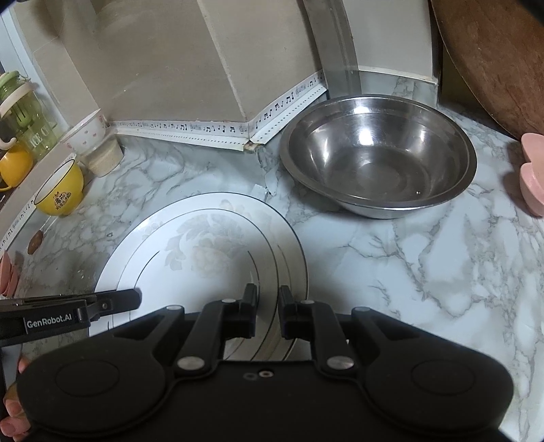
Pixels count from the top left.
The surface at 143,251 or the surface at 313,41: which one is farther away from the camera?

the surface at 313,41

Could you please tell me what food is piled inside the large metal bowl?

The large metal bowl is actually empty, so there is no food in it.

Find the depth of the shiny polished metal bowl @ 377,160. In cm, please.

26.2 centimetres

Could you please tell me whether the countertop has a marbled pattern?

Yes, it does.

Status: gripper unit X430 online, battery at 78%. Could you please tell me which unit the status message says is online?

Gripper unit X430.

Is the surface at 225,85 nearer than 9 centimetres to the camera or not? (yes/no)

no

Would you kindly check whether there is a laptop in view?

No, there is no laptop in view.

